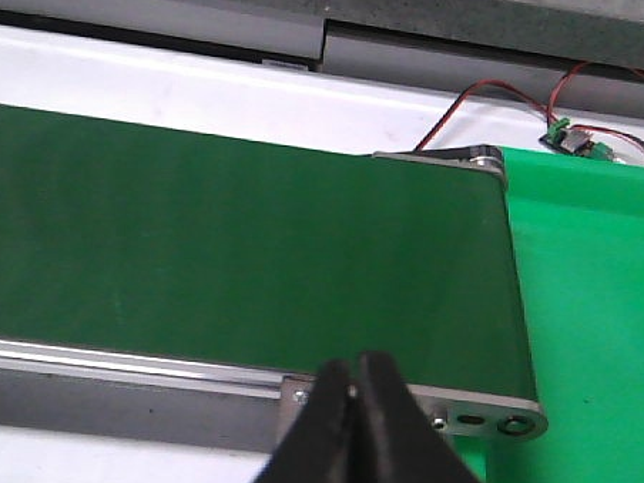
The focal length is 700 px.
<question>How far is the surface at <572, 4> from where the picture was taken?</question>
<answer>Approx. 50.4 cm</answer>
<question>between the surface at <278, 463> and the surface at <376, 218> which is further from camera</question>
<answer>The surface at <376, 218></answer>
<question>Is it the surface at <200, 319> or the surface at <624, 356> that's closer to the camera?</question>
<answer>The surface at <200, 319></answer>
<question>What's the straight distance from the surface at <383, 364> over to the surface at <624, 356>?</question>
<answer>Approx. 33.5 cm</answer>
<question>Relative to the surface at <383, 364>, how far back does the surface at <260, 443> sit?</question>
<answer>Approx. 22.8 cm</answer>
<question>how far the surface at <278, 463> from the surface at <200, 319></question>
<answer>Approx. 23.1 cm</answer>
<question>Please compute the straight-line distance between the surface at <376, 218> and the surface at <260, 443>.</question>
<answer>Approx. 12.4 cm</answer>
